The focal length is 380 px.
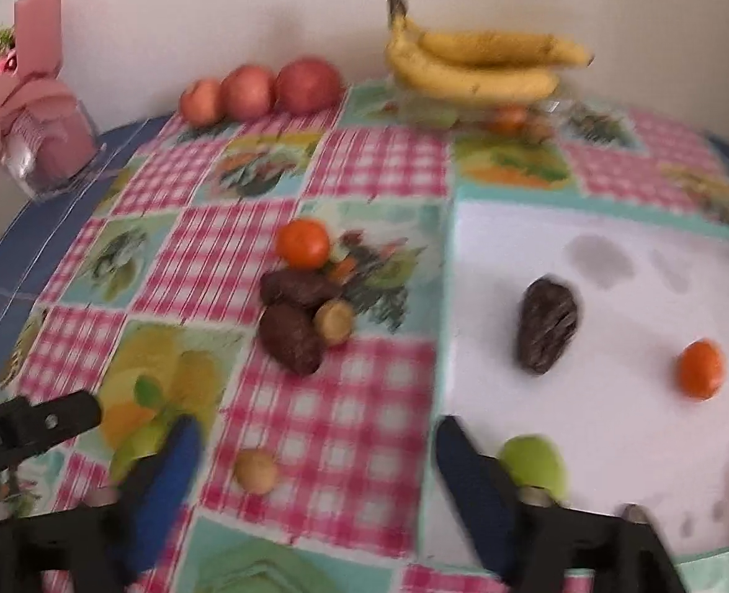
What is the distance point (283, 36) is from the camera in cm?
42.6

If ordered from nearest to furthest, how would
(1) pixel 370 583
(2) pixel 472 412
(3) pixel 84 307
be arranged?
(1) pixel 370 583 → (2) pixel 472 412 → (3) pixel 84 307

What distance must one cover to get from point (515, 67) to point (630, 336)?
0.897 ft

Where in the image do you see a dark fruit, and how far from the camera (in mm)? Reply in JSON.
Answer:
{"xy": [547, 323], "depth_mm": 193}

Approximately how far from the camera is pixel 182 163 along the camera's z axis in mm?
398

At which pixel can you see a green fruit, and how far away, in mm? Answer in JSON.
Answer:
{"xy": [532, 463], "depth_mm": 148}

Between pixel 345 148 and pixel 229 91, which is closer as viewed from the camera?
pixel 345 148

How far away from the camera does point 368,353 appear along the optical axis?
0.233m

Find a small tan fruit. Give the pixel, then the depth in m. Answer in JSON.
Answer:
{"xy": [257, 470], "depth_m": 0.174}

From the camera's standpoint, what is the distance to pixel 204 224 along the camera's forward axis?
1.079 feet

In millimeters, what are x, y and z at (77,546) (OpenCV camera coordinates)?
(-53, 48, 45)

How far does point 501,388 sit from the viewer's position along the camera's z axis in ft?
0.664

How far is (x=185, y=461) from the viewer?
0.292ft

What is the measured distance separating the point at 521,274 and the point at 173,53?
576 mm

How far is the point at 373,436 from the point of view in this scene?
20.2cm

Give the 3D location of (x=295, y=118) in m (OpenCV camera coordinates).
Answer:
(-0.079, -0.221, 0.429)

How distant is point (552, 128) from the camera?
0.325 metres

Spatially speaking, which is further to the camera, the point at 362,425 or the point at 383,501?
the point at 362,425

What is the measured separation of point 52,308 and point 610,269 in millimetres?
510

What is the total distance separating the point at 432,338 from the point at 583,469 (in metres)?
0.122
